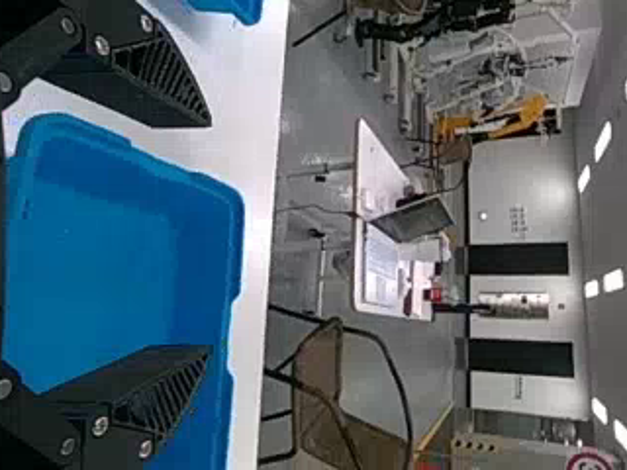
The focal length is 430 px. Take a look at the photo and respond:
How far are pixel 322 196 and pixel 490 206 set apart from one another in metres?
5.922

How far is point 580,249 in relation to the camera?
6961mm

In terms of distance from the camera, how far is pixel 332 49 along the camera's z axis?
2.915 meters

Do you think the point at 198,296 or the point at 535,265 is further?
the point at 535,265

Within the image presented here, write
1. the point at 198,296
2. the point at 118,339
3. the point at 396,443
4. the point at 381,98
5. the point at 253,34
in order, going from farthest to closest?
the point at 381,98
the point at 396,443
the point at 253,34
the point at 198,296
the point at 118,339

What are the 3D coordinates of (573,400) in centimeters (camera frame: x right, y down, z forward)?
(439.6, 281.6, 673.0)

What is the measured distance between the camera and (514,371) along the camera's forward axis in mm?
7220

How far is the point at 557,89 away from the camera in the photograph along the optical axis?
5.697 m

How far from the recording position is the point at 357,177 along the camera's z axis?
1.267 metres

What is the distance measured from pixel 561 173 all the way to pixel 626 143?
2.164 metres

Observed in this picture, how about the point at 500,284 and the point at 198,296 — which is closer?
the point at 198,296

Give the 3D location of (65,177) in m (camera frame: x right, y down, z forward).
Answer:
(-0.208, -0.049, 0.384)

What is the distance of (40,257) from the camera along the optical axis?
1.221 feet

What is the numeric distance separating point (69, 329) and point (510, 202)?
26.550 ft

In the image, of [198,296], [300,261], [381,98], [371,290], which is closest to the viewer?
[198,296]

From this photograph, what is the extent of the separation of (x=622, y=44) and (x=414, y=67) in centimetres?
292.0

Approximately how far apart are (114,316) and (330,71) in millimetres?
2713

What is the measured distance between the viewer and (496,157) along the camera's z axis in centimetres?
768.2

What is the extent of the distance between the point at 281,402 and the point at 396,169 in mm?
1331

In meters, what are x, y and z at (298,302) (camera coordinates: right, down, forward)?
(-0.073, 0.376, 2.393)

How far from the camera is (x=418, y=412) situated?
198.92 inches

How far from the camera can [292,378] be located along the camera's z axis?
1371 mm
